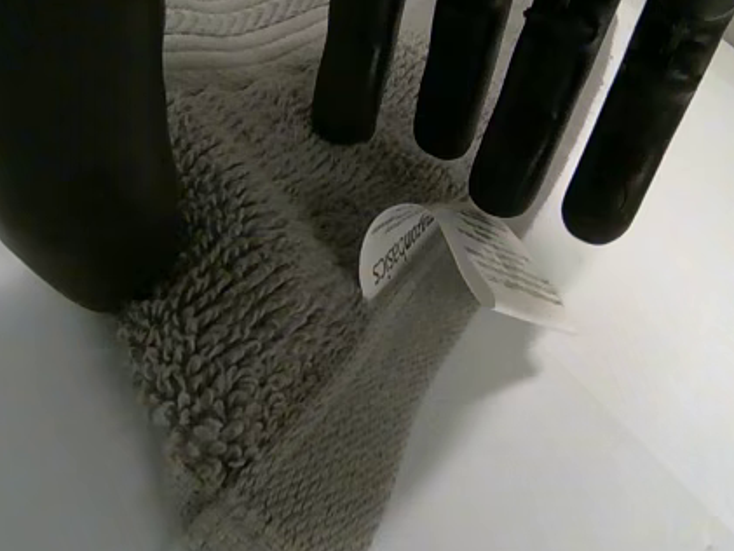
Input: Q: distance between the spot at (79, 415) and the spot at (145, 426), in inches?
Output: 0.4 inches.
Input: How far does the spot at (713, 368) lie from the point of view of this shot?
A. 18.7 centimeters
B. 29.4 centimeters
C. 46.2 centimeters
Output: A
